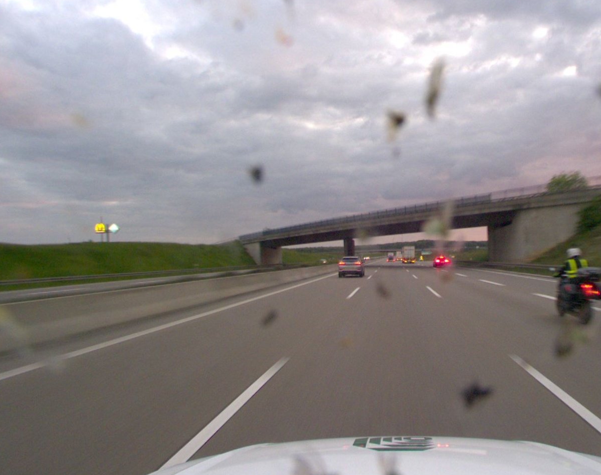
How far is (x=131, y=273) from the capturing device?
179 feet

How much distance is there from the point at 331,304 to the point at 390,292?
16.6ft

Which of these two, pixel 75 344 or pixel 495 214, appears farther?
pixel 495 214

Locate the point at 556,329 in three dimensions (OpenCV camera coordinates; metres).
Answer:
(5.02, 1.77, 8.65)

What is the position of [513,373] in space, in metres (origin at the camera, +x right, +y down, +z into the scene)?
(2.66, 1.67, 5.59)

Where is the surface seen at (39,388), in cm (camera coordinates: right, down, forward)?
(-296, 177, 627)

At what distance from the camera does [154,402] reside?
5319 millimetres

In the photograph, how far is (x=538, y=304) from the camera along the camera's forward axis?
13.3 meters

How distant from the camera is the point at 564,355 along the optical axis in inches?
257

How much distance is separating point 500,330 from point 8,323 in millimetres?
8870

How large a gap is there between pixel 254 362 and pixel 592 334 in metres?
6.00

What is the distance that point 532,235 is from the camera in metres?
47.2

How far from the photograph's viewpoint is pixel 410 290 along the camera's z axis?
20280 mm

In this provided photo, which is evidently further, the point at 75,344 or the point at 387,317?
the point at 387,317

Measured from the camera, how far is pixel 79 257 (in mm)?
55539

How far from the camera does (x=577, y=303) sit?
9.78 metres

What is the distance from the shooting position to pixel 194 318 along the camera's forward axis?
42.3ft

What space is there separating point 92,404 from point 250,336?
4413 millimetres

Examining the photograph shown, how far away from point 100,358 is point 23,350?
2.12 m

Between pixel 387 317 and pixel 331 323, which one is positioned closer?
pixel 331 323

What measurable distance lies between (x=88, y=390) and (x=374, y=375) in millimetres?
3311

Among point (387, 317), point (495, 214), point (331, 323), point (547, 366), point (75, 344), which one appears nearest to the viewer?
point (547, 366)

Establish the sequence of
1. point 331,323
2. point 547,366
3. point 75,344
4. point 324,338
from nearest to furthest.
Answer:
point 547,366
point 324,338
point 75,344
point 331,323
